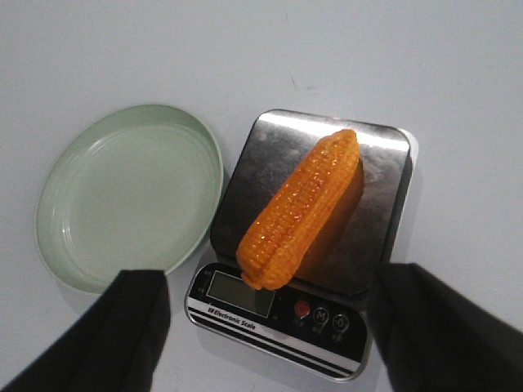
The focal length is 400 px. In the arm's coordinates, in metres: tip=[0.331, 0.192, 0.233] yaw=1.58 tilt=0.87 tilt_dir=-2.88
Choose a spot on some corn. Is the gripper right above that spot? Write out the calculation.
Corn: at (276, 241)
Going straight down, the gripper lands at: (348, 352)
Error right in the image ≈ -0.032 m
Error up in the image ≈ 0.065 m
Image right, in the arm's axes = (cos(yaw), sin(yaw)) = (cos(1.58), sin(1.58)) = (-0.009, 1.000)
Image up, in the arm's axes = (-sin(yaw), cos(yaw)) = (-1.000, -0.009)
Move = error right * image right + error up * image up = -0.032 * (-0.009, 1.000) + 0.065 * (-1.000, -0.009) = (-0.065, -0.033) m
Goal = tip + move = (0.331, 0.192) + (-0.065, -0.033) = (0.266, 0.159) m
Distance to move = sqrt((-0.065)^2 + (-0.033)^2) = 0.073 m
Lined up (within 0.02 m)? 0.073 >= 0.02, so no
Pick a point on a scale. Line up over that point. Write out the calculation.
Scale: at (309, 322)
Going straight down, the gripper lands at: (348, 352)
Error right in the image ≈ -0.025 m
Error up in the image ≈ 0.020 m
Image right, in the arm's axes = (cos(yaw), sin(yaw)) = (cos(1.58), sin(1.58)) = (-0.009, 1.000)
Image up, in the arm's axes = (-sin(yaw), cos(yaw)) = (-1.000, -0.009)
Move = error right * image right + error up * image up = -0.025 * (-0.009, 1.000) + 0.020 * (-1.000, -0.009) = (-0.020, -0.025) m
Goal = tip + move = (0.331, 0.192) + (-0.020, -0.025) = (0.311, 0.167) m
Distance to move = sqrt((-0.020)^2 + (-0.025)^2) = 0.032 m
Lined up to begin with (within 0.02 m)? 0.032 >= 0.02, so no
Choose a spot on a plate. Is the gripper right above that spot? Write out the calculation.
Plate: at (129, 198)
Going straight down, the gripper lands at: (348, 352)
Error right in the image ≈ -0.199 m
Error up in the image ≈ 0.150 m
Image right, in the arm's axes = (cos(yaw), sin(yaw)) = (cos(1.58), sin(1.58)) = (-0.009, 1.000)
Image up, in the arm's axes = (-sin(yaw), cos(yaw)) = (-1.000, -0.009)
Move = error right * image right + error up * image up = -0.199 * (-0.009, 1.000) + 0.150 * (-1.000, -0.009) = (-0.148, -0.200) m
Goal = tip + move = (0.331, 0.192) + (-0.148, -0.200) = (0.183, -0.008) m
Distance to move = sqrt((-0.148)^2 + (-0.200)^2) = 0.249 m
Lined up (within 0.02 m)? 0.249 >= 0.02, so no
